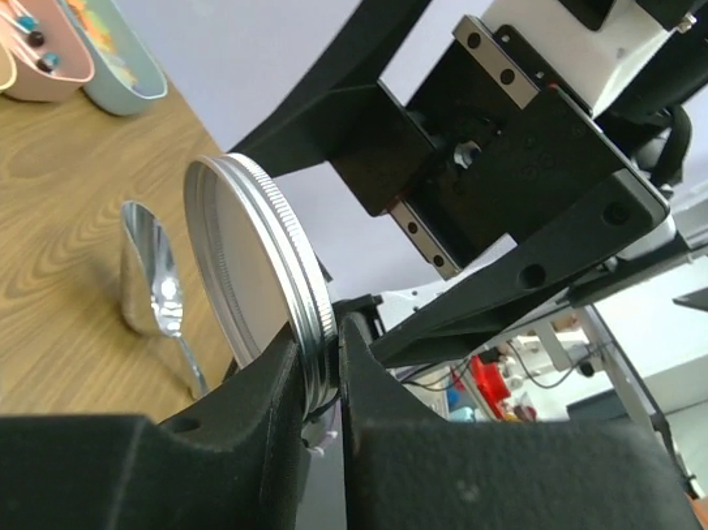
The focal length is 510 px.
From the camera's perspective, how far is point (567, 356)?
0.899 metres

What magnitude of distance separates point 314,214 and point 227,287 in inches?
26.13

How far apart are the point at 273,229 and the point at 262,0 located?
67.8 cm

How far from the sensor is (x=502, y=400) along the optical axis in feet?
5.034

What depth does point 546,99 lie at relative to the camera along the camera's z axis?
183 mm

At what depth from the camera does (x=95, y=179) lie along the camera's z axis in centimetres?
47.0

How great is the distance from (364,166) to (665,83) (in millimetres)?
141

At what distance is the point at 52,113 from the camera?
0.458 m

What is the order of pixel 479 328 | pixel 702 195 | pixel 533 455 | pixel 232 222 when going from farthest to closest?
pixel 702 195, pixel 479 328, pixel 232 222, pixel 533 455

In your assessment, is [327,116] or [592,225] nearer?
[592,225]

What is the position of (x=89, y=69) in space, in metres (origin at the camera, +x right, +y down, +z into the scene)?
(-0.249, -0.184, 0.470)

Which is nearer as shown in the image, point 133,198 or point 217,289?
point 217,289

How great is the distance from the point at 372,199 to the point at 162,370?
0.283 metres

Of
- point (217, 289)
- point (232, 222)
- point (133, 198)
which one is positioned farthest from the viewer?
point (133, 198)

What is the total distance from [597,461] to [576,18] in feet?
0.607

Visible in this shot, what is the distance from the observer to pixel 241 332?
0.177 m

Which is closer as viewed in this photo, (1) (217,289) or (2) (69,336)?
(1) (217,289)

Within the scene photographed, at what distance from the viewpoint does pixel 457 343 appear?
0.710ft

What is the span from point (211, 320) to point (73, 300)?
164 mm

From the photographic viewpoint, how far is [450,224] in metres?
0.239

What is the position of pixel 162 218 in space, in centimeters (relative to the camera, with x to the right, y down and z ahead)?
(-20.4, -5.0, 53.8)

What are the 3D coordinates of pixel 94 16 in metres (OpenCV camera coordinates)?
(-0.294, -0.282, 0.564)

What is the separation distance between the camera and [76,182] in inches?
17.54
